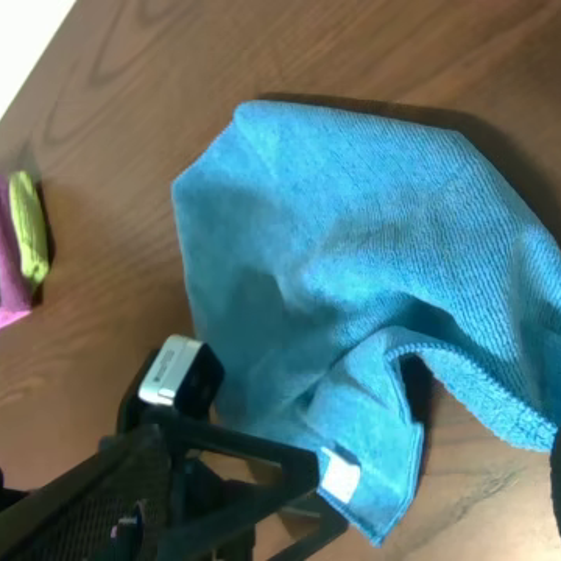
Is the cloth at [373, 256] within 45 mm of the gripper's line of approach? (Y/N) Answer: Y.
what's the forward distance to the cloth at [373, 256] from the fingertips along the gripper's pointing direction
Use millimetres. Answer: About 148 mm.
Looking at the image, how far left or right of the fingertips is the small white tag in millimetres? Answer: Left 6 mm.
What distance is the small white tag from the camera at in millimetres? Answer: About 283 mm.
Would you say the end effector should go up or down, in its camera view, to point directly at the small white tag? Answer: Down.
